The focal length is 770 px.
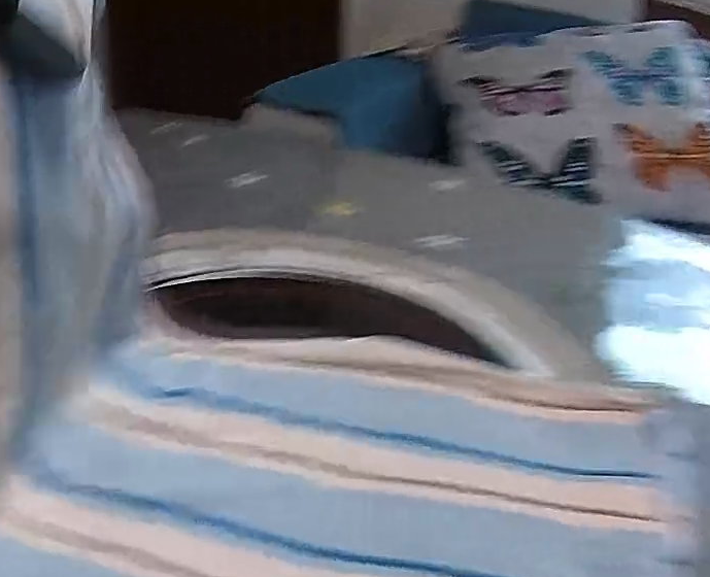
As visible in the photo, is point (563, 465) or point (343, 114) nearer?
point (563, 465)

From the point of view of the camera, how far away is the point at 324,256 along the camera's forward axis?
441 millimetres

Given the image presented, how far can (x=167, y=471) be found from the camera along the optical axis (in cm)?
25.3

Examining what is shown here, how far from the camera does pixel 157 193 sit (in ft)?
1.699

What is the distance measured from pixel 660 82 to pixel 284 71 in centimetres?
128.4

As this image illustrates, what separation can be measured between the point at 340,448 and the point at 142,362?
0.299 ft

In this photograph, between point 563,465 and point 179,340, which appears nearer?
point 563,465

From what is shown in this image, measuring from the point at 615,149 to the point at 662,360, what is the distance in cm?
117.0

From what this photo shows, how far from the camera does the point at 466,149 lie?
1.515m

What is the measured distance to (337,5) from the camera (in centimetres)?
210.5

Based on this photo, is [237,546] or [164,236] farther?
[164,236]

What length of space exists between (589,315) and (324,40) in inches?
75.97

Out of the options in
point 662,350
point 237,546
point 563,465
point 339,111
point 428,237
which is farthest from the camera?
point 339,111

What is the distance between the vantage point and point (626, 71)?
150.8cm

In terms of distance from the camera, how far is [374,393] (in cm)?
31.1

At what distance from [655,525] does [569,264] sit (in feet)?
0.767

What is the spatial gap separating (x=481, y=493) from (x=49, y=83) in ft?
0.631

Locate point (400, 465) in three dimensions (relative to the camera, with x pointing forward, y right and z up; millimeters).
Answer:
(270, 17, -63)

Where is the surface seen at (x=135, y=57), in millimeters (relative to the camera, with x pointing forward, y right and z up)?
(2515, -722, 831)

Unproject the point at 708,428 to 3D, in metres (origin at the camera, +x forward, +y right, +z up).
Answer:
(0.322, 0.165, -0.055)

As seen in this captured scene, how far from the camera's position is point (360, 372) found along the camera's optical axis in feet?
1.061

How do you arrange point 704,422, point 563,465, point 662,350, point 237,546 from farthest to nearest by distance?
point 662,350 → point 704,422 → point 563,465 → point 237,546

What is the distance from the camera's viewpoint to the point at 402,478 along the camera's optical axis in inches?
10.39
